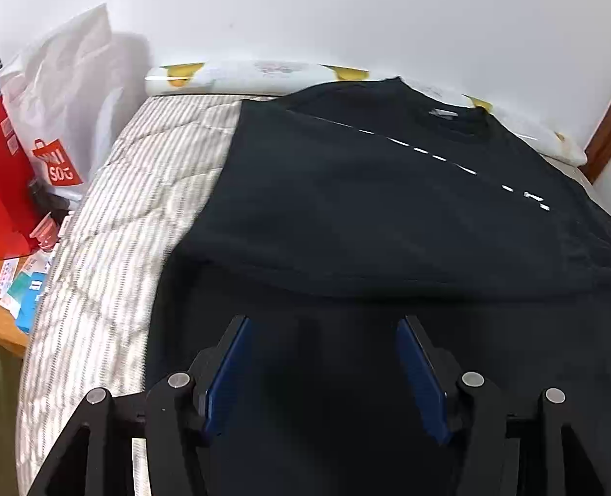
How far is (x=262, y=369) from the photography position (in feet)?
0.556

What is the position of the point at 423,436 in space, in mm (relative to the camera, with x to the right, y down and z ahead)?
(72, 119, 151)

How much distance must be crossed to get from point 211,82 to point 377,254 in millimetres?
325

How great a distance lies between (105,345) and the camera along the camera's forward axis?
16.1cm

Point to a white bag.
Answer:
(68, 102)

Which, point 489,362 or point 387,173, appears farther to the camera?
point 387,173

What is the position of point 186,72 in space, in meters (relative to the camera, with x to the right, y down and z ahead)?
(-0.170, -0.244, 0.346)

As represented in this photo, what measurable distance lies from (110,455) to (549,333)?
11.94 inches

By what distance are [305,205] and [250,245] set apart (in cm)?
5.7

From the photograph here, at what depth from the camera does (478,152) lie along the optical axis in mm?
358

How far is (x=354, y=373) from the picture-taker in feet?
0.570

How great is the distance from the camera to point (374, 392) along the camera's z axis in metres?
0.167

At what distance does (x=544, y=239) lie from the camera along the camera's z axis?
0.271 m

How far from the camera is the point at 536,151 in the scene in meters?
0.439

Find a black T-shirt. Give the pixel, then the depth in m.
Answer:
(379, 209), 0.253 m

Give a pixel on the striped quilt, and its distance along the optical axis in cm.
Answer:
(136, 218), 22.8 cm

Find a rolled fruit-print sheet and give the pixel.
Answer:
(253,75)

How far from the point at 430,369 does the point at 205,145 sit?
0.298 m

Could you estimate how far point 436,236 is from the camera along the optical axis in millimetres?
247

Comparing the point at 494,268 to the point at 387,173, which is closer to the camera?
the point at 494,268

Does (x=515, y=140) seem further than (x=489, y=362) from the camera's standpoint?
Yes
